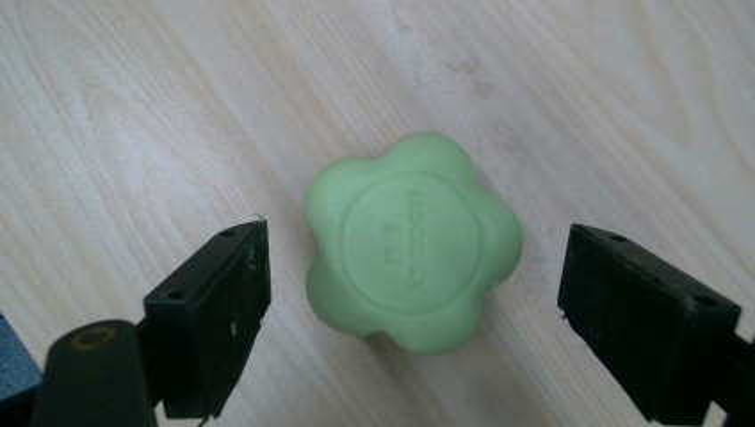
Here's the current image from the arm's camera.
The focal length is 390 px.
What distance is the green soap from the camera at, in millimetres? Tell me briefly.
Depth: 103 mm.
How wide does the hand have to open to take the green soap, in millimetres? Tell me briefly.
I'd put it at 57 mm.
